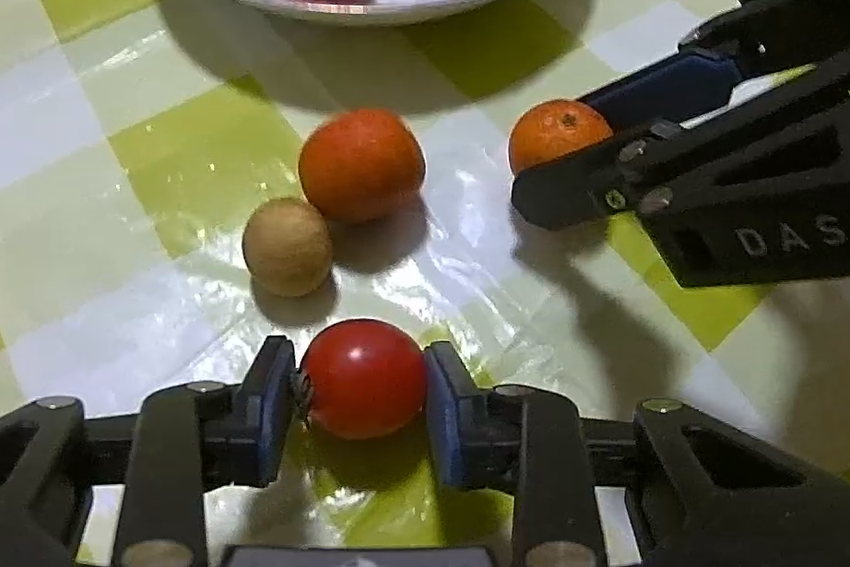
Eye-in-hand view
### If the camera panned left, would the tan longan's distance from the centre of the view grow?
no

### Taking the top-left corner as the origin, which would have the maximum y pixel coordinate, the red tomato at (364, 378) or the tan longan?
the red tomato

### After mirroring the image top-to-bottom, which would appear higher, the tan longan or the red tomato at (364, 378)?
the red tomato

